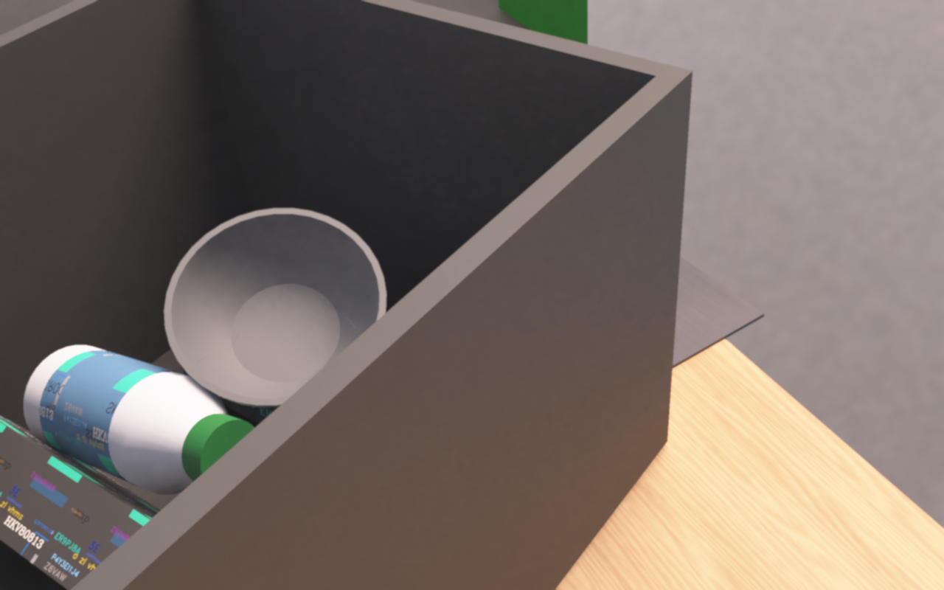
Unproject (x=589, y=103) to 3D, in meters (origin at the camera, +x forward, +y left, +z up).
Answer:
(0.463, -0.051, 0.083)

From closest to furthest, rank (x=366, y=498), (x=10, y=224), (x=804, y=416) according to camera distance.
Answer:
(x=366, y=498)
(x=10, y=224)
(x=804, y=416)

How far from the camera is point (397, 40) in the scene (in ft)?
1.68

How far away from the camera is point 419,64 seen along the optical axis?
51.2 cm

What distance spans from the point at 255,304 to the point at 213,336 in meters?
0.03

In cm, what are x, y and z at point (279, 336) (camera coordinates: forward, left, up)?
(49.8, 9.0, -1.9)

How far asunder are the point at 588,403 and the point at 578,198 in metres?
0.11

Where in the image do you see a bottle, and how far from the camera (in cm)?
(129, 418), 44.2 cm

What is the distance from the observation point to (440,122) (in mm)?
526

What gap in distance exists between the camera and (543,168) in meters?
0.50

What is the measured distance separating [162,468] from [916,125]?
2.190ft

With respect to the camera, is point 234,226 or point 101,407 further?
point 234,226

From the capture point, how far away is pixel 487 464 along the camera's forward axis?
401 millimetres

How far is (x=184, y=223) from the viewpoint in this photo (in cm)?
63.1

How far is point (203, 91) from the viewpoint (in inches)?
24.02

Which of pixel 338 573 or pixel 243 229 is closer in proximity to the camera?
pixel 338 573

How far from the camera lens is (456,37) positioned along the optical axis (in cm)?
48.8

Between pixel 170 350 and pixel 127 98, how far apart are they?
0.16 m
